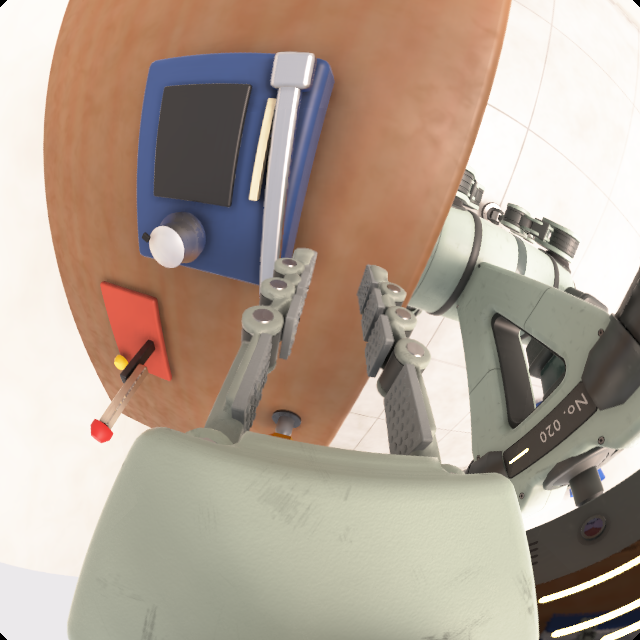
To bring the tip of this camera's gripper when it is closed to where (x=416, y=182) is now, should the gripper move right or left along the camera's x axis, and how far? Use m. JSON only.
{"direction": "right", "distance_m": 0.079}

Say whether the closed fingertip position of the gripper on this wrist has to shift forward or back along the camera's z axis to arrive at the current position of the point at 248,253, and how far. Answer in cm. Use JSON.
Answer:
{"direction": "forward", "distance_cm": 7.1}

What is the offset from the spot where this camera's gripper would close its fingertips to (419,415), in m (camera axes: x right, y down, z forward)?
(0.020, 0.046, -0.075)

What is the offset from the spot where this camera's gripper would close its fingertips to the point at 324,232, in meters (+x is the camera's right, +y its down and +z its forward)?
(-0.005, -0.068, 0.107)

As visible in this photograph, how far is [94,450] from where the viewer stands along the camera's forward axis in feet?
2.99

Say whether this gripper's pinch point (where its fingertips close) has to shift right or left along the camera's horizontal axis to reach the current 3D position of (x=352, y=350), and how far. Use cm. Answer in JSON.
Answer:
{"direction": "right", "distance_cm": 3.2}

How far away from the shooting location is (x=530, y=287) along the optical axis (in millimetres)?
296

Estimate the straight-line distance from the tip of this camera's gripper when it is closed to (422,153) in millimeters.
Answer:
162

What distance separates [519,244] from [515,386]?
33.3cm

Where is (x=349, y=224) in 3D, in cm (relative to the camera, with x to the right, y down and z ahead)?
(2.8, -9.2, 24.8)

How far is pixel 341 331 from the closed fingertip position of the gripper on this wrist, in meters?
0.18

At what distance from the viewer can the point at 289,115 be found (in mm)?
141

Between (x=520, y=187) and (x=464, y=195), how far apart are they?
652 mm

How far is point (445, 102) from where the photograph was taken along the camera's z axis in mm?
164

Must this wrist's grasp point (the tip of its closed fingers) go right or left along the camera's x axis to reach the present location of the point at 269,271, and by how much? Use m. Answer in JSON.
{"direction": "left", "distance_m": 0.050}

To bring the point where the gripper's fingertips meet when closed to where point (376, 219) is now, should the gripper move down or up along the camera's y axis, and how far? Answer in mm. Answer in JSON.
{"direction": "up", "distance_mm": 78}

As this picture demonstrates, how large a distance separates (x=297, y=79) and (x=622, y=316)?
0.34 metres

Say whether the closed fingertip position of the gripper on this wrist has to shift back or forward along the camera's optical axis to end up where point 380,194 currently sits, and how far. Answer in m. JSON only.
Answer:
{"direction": "forward", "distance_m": 0.078}

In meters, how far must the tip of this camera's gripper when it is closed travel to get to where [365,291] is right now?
0.02

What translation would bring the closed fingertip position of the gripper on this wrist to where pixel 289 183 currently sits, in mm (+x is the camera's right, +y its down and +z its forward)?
(-32, -83, 33)
